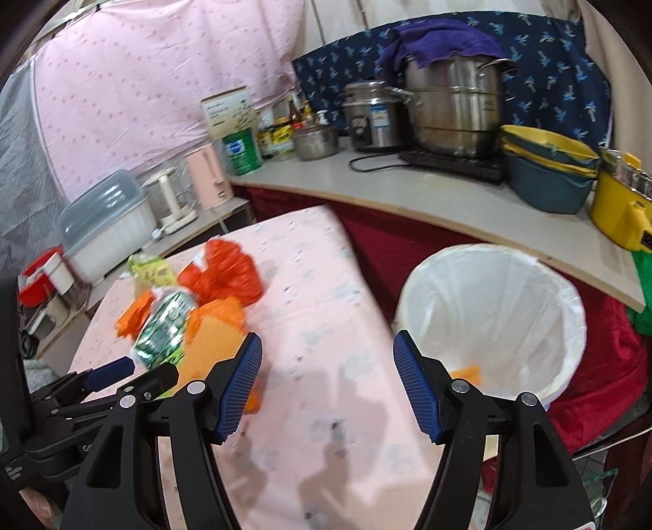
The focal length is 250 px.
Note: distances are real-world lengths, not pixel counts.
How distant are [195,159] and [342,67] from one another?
2.503ft

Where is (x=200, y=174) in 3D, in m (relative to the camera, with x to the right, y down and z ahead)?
(-0.470, -0.369, 0.798)

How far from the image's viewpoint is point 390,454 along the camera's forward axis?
0.168 m

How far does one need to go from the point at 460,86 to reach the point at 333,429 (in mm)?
635

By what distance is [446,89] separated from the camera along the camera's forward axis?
1.295 feet

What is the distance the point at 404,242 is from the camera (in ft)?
2.010

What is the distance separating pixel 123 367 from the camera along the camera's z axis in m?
0.164

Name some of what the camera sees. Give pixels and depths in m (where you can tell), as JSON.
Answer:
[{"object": "grey counter", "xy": [428, 200], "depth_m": 0.441}, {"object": "white-lined bin", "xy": [493, 314], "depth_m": 0.368}, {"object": "yellow pot", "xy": [624, 208]}, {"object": "big steel pot", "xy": [452, 106], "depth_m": 0.418}]

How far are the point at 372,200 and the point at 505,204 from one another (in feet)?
0.897

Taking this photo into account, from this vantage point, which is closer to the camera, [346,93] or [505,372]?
[505,372]

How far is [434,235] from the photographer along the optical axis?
52.3 centimetres

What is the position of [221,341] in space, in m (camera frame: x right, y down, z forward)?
(-0.108, 0.069, 0.234)

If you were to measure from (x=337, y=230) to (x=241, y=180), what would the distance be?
1.943 feet

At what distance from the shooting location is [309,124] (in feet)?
2.707

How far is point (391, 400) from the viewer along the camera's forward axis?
20.9 centimetres

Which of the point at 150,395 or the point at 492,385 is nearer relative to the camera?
the point at 150,395

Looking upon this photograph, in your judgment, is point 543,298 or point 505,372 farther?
point 505,372

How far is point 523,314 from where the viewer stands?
1.019ft
